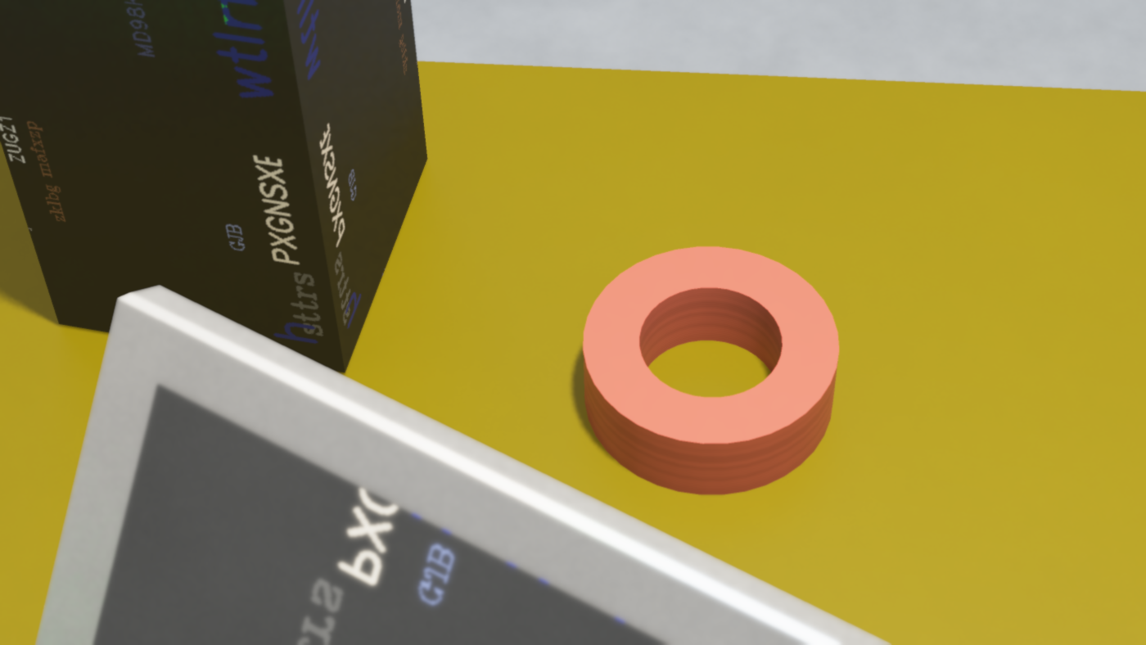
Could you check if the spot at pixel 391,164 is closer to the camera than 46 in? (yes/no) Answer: yes
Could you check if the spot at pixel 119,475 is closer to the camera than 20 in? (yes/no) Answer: yes
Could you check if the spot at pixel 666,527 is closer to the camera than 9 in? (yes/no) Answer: no
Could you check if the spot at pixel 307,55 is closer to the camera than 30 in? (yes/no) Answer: yes
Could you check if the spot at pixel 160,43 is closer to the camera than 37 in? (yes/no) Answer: yes
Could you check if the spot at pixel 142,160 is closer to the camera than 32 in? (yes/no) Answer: yes
